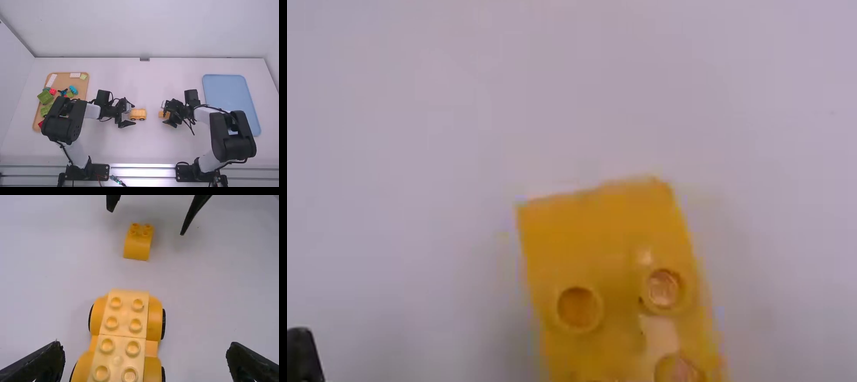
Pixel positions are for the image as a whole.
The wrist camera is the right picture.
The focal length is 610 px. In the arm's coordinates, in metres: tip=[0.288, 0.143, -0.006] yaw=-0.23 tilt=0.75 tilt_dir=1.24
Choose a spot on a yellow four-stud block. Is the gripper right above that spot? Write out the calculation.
Yellow four-stud block: at (623, 225)
Where the gripper would land: (602, 359)
Gap right in the picture ≈ 0.005 m
Gap up in the picture ≈ 0.023 m
Picture right, in the arm's axes = (cos(yaw), sin(yaw)) = (cos(-0.23), sin(-0.23)) = (0.974, -0.228)
Picture up, in the arm's axes = (-sin(yaw), cos(yaw)) = (0.228, 0.974)
Move = gap right * picture right + gap up * picture up = 0.005 * (0.974, -0.228) + 0.023 * (0.228, 0.974) = (0.010, 0.021) m
Target = tip + move = (0.288, 0.143) + (0.010, 0.021) = (0.298, 0.164) m
Length of the move = sqrt(0.010^2 + 0.021^2) = 0.023 m
Lined up (within 0.02 m)? 0.023 >= 0.02, so no
